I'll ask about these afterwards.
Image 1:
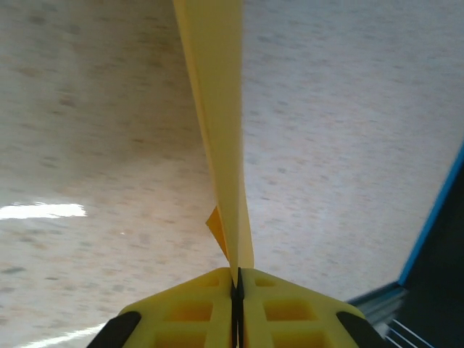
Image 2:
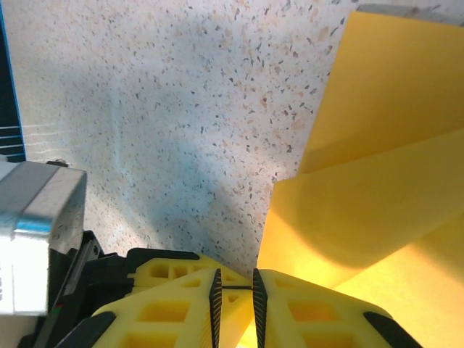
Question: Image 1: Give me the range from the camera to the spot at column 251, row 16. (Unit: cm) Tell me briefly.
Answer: Maybe 13.6 cm.

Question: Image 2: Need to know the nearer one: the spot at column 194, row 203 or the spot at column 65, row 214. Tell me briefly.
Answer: The spot at column 65, row 214 is in front.

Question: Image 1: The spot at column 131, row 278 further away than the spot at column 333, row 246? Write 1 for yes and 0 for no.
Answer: 0

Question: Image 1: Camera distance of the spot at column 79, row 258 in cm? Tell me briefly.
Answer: It's roughly 13.0 cm from the lens.

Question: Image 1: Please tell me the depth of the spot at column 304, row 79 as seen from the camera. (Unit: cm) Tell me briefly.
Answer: That's 17.1 cm.

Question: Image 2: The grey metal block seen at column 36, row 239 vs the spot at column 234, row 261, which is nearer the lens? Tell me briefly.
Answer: the grey metal block seen at column 36, row 239

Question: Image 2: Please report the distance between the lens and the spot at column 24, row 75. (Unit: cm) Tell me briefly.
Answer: Looks like 40.5 cm.

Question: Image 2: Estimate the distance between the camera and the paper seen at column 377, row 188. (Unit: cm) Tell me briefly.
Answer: Roughly 9.9 cm.

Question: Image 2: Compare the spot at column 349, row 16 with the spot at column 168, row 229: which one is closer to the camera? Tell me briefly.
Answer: The spot at column 349, row 16 is nearer the lens.

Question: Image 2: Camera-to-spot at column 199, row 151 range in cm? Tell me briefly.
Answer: Roughly 17.1 cm from the viewpoint.

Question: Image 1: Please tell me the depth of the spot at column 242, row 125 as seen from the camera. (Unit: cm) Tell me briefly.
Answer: Roughly 15.6 cm.

